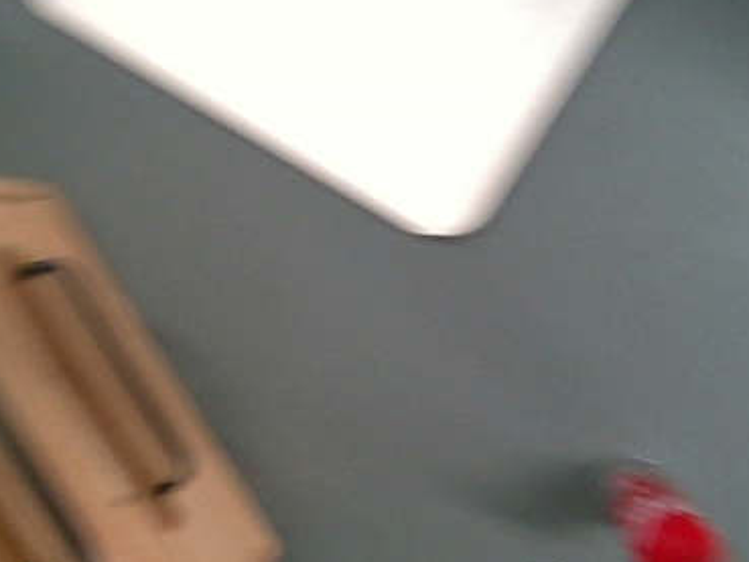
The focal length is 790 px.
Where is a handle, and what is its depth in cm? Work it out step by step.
Pixel: (84, 341)
Edge pixels: (33, 261), (174, 487)
Apparent size = √((174 - 33)² + (487 - 261)²) = 266 px
Actual size ≈ 17.2 cm
Distance from the camera = focal length · actual size / apparent size = 790 · 17.2 / 266 = 51.1 cm
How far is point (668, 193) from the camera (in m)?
0.56
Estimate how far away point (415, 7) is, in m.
0.57
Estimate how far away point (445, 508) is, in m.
0.61
